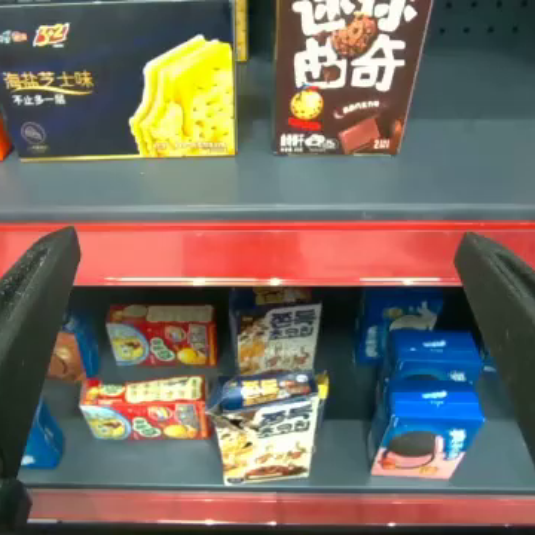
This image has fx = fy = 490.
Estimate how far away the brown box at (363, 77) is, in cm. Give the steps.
Physical span ≈ 9.0 cm
Opposite edges: (277, 77), (415, 77)
Span in pixels = 415 - 277 = 138 px
Depth = focal length × physical span / span in pixels = 490 × 9.0 / 138 = 32.0 cm
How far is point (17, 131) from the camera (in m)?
0.335
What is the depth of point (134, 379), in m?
0.659
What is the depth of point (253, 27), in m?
0.471
